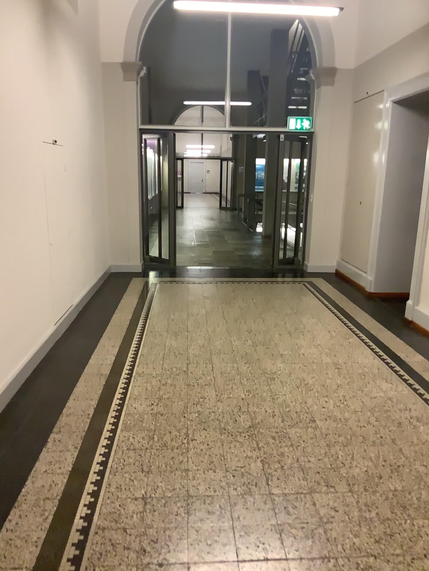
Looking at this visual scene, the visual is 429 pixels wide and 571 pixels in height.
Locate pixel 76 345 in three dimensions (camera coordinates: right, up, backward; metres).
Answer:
(-1.20, -0.58, -4.15)

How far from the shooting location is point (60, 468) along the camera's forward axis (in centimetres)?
244

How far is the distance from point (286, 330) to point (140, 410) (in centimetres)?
203

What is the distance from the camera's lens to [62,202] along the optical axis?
4496 millimetres

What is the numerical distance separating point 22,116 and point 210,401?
242 cm

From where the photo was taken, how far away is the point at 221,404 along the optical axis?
10.4 ft

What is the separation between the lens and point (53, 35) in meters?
4.18

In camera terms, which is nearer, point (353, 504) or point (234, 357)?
point (353, 504)

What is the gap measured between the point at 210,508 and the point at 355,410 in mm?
1346

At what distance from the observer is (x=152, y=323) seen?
188 inches

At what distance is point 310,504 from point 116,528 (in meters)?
0.89

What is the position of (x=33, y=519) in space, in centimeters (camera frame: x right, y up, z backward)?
(-79, -106, -208)

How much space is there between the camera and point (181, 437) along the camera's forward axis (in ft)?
9.06

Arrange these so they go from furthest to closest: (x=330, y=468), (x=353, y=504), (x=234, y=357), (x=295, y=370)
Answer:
1. (x=234, y=357)
2. (x=295, y=370)
3. (x=330, y=468)
4. (x=353, y=504)

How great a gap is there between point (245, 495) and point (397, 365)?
6.99 ft

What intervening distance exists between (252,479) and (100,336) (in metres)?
2.39

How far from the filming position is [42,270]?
3.87 m

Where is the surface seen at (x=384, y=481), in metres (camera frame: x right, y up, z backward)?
(0.86, -1.03, -2.40)

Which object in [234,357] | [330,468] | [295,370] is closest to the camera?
[330,468]

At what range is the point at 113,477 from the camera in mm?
2389

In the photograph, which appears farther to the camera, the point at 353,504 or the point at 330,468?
the point at 330,468

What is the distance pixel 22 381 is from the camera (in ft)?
11.1
